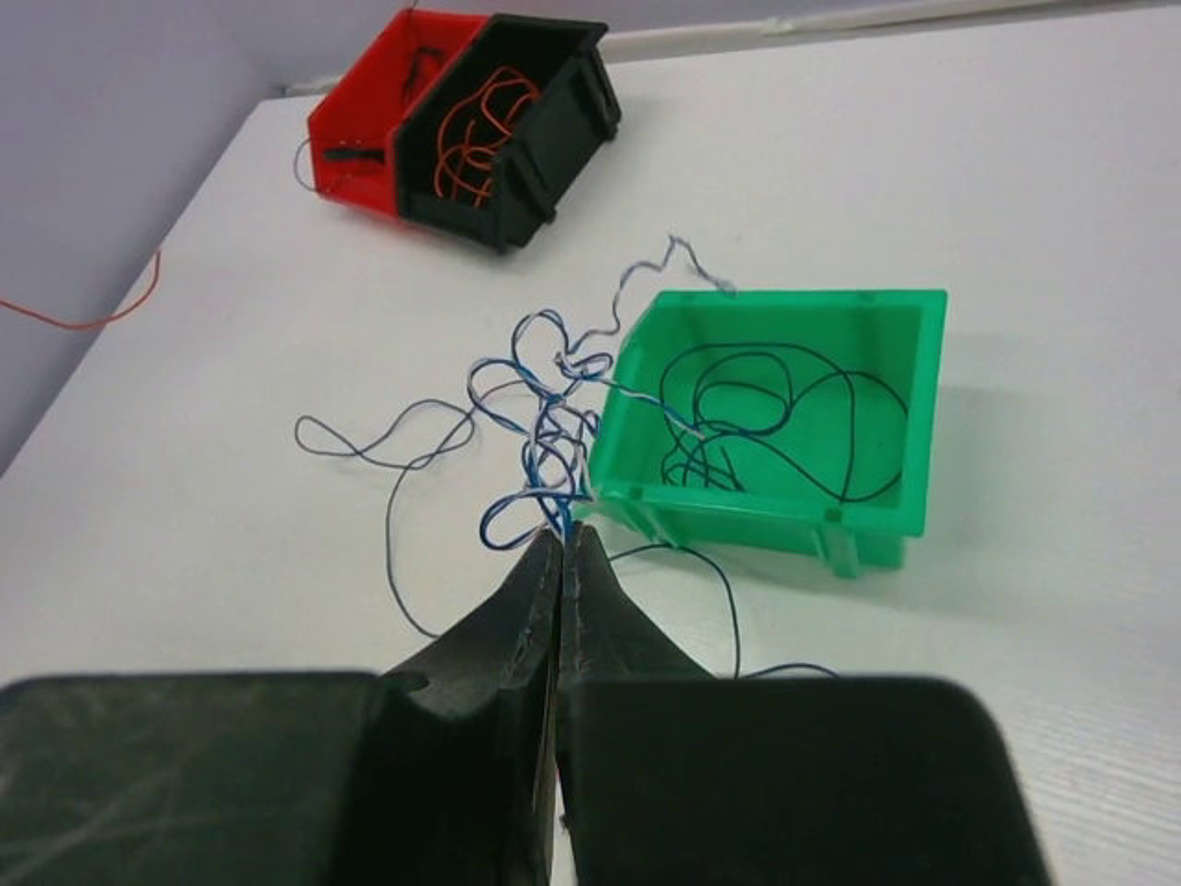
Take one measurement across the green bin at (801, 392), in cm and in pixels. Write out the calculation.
Real size ≈ 13.1 cm
Opposite edges: (752, 545), (776, 291)
Apparent size = √((776 - 752)² + (545 - 291)²) = 255 px
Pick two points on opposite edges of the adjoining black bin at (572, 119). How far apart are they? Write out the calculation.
Real size ≈ 13.1 cm
Opposite edges: (444, 76), (576, 174)
Apparent size = √((576 - 444)² + (174 - 76)²) = 164 px
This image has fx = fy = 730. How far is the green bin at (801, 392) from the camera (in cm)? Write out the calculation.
Depth = focal length · real size / apparent size = 730 · 13.1 / 255 = 37.5 cm
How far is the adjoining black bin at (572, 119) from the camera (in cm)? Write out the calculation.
Depth = focal length · real size / apparent size = 730 · 13.1 / 164 = 58.3 cm
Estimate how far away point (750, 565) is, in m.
0.386
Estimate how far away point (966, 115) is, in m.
0.465
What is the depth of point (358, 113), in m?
0.641
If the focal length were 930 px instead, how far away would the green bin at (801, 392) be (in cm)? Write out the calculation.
Depth = focal length · real size / apparent size = 930 · 13.1 / 255 = 47.8 cm
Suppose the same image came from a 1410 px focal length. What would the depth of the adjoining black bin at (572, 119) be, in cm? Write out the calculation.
Depth = focal length · real size / apparent size = 1410 · 13.1 / 164 = 112.6 cm
